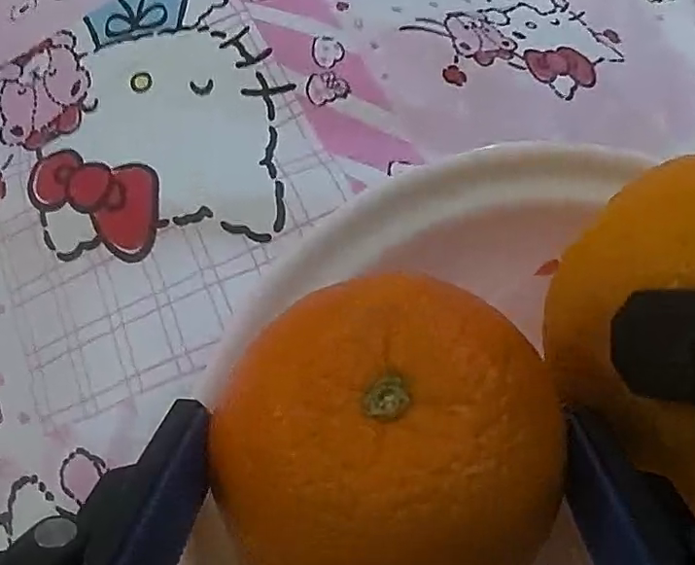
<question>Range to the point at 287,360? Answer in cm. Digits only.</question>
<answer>9.1</answer>
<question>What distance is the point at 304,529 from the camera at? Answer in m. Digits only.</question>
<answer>0.082</answer>
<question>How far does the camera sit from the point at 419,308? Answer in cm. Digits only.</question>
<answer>9.2</answer>
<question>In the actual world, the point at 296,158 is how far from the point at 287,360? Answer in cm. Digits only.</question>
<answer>11.1</answer>
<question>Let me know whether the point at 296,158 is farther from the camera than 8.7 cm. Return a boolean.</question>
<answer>True</answer>
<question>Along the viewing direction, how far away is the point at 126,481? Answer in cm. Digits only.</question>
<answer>8.3</answer>
